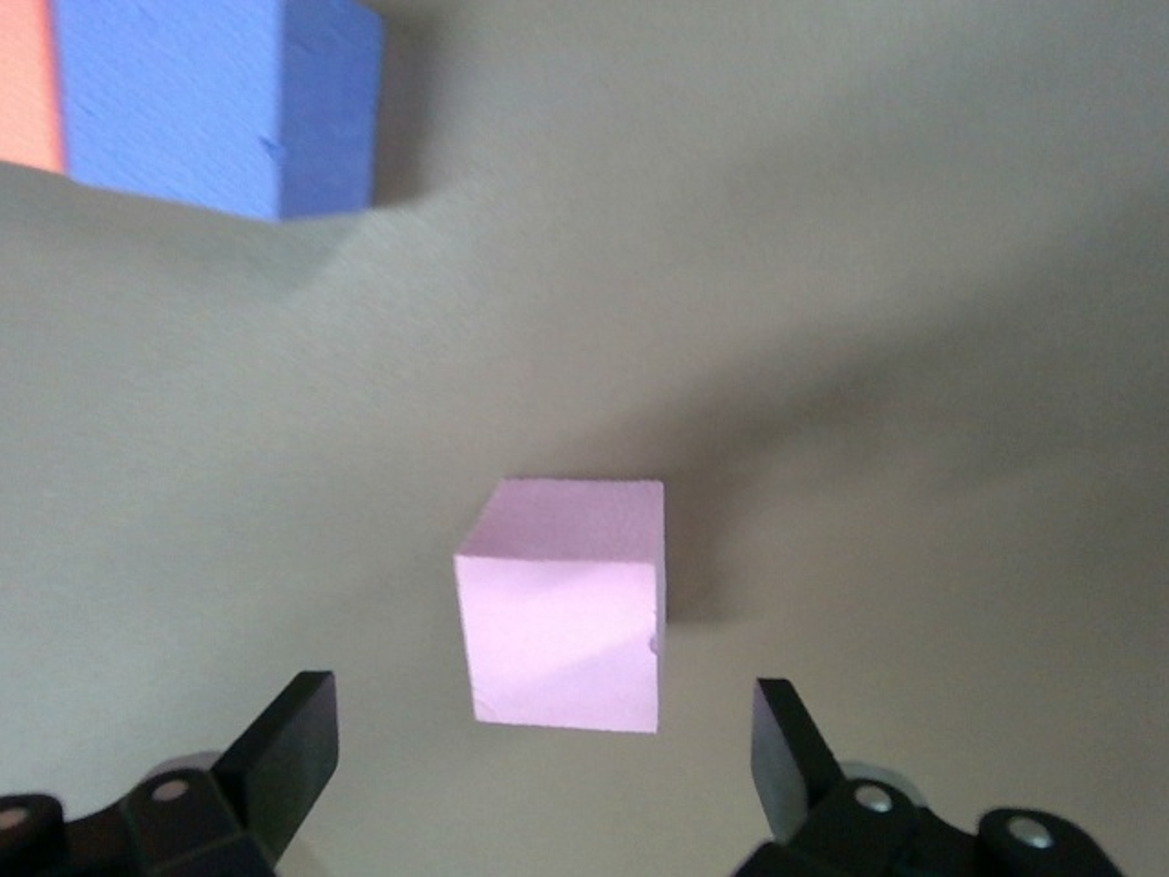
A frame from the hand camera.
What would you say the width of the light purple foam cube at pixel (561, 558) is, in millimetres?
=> 61 millimetres
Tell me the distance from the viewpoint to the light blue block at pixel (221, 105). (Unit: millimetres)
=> 174 millimetres
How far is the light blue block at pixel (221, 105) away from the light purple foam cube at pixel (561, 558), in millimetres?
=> 148 millimetres
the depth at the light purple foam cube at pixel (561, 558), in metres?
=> 0.208 metres
